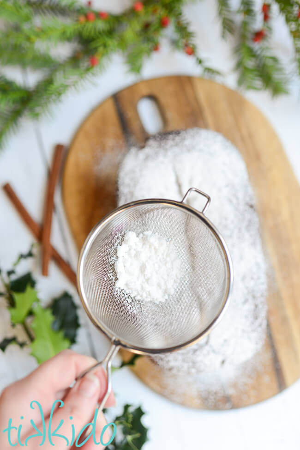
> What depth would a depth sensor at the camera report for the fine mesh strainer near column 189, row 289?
10.9 inches
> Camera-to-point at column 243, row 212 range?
12.1 inches
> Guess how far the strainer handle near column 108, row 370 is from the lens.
9.9 inches
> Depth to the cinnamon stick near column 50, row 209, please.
12.3 inches
